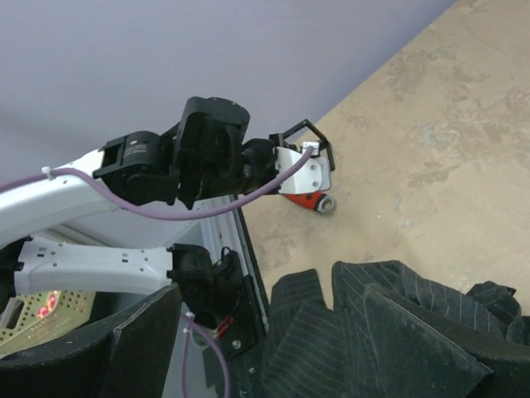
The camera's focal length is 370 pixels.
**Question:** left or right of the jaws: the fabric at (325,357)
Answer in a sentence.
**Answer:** For alignment with the fabric at (325,357), the direction of travel is right.

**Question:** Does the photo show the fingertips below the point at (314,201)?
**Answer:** Yes.

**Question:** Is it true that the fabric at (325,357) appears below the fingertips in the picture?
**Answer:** Yes.

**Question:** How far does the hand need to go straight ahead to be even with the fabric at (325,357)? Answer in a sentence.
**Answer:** Looking down the gripper's axis, the fingertips are behind the fabric at (325,357) by 5.0 inches.

